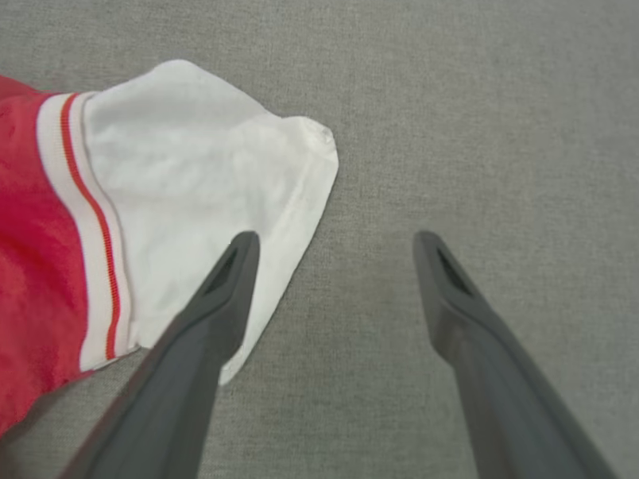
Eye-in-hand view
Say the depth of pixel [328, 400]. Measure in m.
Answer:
0.178
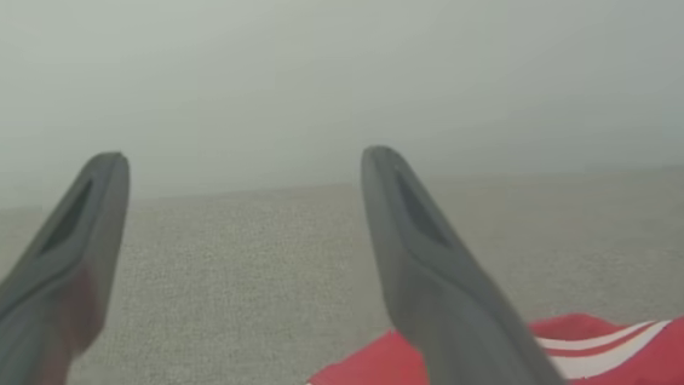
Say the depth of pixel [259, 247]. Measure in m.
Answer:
0.416
